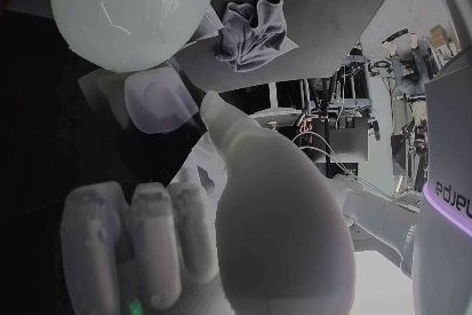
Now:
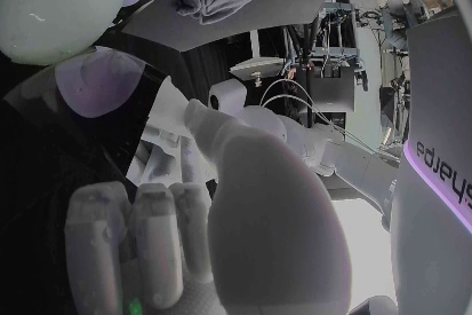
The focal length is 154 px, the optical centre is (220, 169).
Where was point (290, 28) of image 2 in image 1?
[311, 81]
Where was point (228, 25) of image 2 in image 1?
[256, 75]
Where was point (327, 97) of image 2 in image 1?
[341, 148]
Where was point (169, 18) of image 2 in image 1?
[206, 61]
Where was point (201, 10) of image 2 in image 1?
[237, 59]
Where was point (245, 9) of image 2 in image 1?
[274, 62]
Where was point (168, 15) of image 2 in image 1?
[205, 58]
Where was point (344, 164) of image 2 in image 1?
[365, 213]
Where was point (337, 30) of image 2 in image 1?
[351, 82]
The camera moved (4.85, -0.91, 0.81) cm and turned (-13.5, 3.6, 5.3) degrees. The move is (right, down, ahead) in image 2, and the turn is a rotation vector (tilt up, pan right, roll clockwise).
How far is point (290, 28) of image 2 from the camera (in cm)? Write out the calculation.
Match in image 1: (311, 81)
Lens distortion: too large to triangulate
Depth ~ 58.5 cm
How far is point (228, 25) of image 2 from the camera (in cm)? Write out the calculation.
Match in image 1: (256, 75)
Lens distortion: too large to triangulate
Depth ~ 47.4 cm
